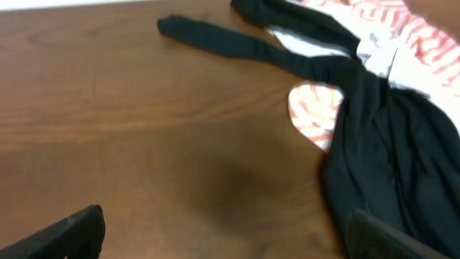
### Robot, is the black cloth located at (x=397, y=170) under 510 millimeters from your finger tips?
Yep.

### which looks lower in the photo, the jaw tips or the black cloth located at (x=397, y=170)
The jaw tips.

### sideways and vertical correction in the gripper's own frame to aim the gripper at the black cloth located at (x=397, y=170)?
224 millimeters to the right and 102 millimeters down.

